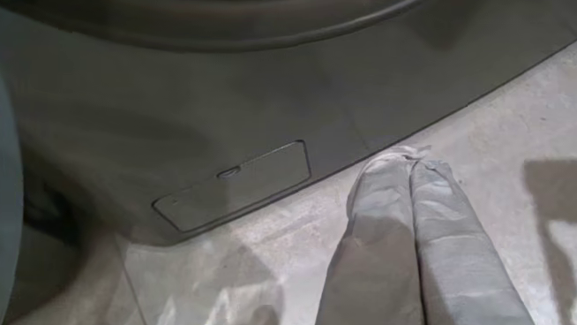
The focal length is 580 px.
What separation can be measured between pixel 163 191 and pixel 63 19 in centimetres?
25.1

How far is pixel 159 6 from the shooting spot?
404 mm

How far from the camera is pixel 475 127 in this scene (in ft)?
2.466

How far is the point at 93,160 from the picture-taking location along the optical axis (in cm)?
49.0

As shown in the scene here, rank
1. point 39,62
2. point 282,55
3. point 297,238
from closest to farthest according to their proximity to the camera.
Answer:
point 39,62 < point 282,55 < point 297,238

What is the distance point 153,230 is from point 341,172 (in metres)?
0.244

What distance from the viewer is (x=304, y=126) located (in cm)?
58.8

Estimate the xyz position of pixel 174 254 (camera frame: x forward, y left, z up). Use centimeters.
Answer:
(73.4, 14.2, -11.6)

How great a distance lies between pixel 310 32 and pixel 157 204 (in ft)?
0.829

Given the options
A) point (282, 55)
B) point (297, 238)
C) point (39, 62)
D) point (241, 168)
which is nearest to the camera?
point (39, 62)

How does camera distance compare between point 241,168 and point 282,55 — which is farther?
point 241,168

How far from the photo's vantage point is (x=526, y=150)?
73.1cm

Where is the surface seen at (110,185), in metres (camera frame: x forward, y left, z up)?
(0.538, 0.159, -0.022)

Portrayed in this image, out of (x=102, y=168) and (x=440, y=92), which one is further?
(x=440, y=92)

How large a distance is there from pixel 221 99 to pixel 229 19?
7.1 cm

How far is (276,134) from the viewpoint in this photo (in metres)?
0.580

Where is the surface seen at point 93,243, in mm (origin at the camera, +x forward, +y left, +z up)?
(751, 245, -103)

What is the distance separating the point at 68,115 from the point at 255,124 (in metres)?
0.167

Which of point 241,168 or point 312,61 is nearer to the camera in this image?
point 312,61

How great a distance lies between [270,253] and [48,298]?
26.8cm

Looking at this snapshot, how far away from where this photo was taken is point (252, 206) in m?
0.710

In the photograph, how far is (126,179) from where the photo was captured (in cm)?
53.8

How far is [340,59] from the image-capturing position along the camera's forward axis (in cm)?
50.9
